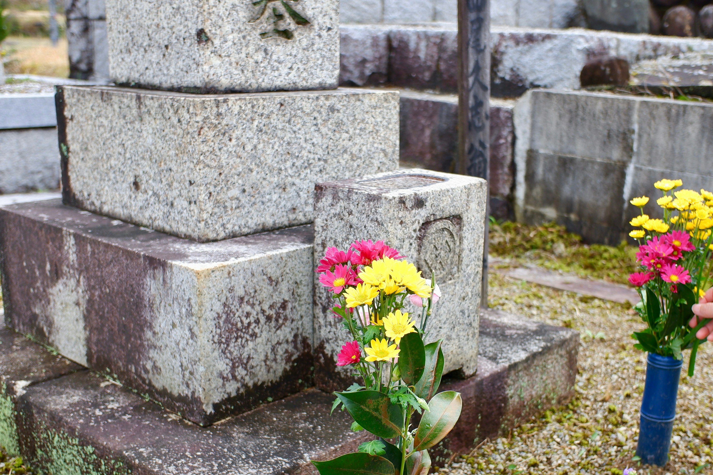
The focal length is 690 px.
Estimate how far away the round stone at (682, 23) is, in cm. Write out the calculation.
Edges: (662, 20), (696, 20)
Physical size: about 29.9 cm
Size in pixels = 696 - 662 = 34 px
Distance = focal length * physical size / size in pixels = 690 * 29.9 / 34 = 606.8 cm
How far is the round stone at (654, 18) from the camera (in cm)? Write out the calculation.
Edges: (651, 3), (651, 34)
Physical size: about 27.9 cm
Size in pixels = 34 - 3 = 31 px
Distance = focal length * physical size / size in pixels = 690 * 27.9 / 31 = 621.0 cm
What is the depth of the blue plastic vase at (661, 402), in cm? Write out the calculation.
Edges: (665, 355), (651, 464)
Physical size: about 35.3 cm
Size in pixels = sqrt((665 - 651)^2 + (464 - 355)^2) = 110 px
Distance = focal length * physical size / size in pixels = 690 * 35.3 / 110 = 221.4 cm
